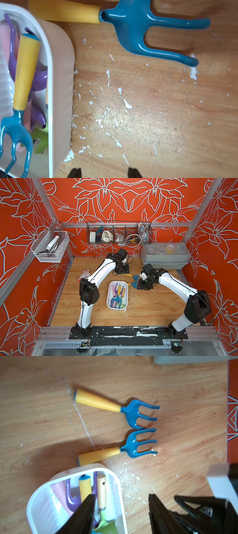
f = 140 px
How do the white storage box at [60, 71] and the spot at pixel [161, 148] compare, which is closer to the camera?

The white storage box at [60, 71]

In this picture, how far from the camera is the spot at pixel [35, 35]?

About 0.192 m

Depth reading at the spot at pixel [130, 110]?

About 0.203 m

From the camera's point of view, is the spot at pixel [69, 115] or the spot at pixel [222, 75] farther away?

The spot at pixel [69, 115]

